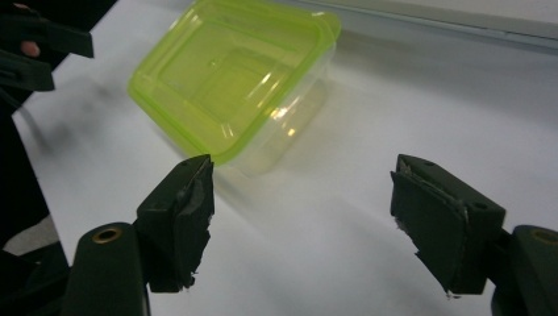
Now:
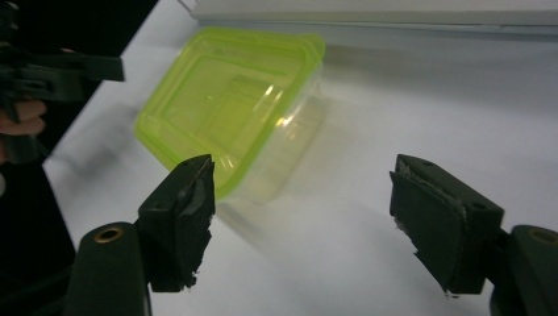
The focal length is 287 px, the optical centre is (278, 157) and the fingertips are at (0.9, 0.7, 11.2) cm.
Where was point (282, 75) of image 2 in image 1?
[292, 52]
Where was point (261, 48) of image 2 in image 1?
[274, 19]
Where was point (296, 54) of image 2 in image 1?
[310, 32]
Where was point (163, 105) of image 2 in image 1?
[161, 66]
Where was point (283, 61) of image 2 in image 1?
[297, 36]
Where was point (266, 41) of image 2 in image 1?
[281, 13]
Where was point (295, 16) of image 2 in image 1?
out of view
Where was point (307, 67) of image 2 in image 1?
[319, 47]
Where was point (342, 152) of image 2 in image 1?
[341, 135]
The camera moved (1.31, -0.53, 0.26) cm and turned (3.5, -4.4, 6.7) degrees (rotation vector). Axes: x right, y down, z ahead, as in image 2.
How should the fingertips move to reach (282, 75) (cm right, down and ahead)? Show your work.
In image 1: (292, 52)
Lens distortion: small
Without the rotation = (292, 52) rotated by (-3.5, 4.4, -6.7) degrees = (302, 69)
Disparity in x = 302 - 282 = 20 px
Pixels from centre = 302 - 278 = 24 px
Depth = (focal length * move right - pixels from centre * move ahead) / disparity = (287 * 1.31 - 24 * 0.26) / 20 = (375.97 - 6.24) / 20 = 369.73 / 20 = 18.5 cm
Right of the camera = (x - centre x) * depth / focal length = (282 - 278) * 18.5 / 287 = 0.3 cm
Down from the camera = (y - centre y) * depth / focal length = (75 - 157) * 18.5 / 287 = -5.3 cm
From the fingertips = (right, down, depth) - fingertips = (0.3, -5.3, 18.5) - (0.9, 0.7, 11.2) = (-0.6, -6.0, 7.3) cm
Would closing now pinch that exact spot? no
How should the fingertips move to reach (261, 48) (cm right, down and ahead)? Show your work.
In image 1: (274, 19)
Lens distortion: small
Without the rotation = (274, 19) rotated by (-3.5, 4.4, -6.7) degrees = (281, 40)
Disparity in x = 281 - 261 = 20 px
Pixels from centre = 281 - 278 = 3 px
Depth = (focal length * move right - pixels from centre * move ahead) / disparity = (287 * 1.31 - 3 * 0.26) / 20 = (375.97 - 0.78) / 20 = 375.19 / 20 = 18.8 cm
Right of the camera = (x - centre x) * depth / focal length = (261 - 278) * 18.8 / 287 = -1.1 cm
Down from the camera = (y - centre y) * depth / focal length = (48 - 157) * 18.8 / 287 = -7.1 cm
From the fingertips = (right, down, depth) - fingertips = (-1.1, -7.1, 18.8) - (0.9, 0.7, 11.2) = (-2.0, -7.8, 7.6) cm
Would closing now pinch that exact spot? no
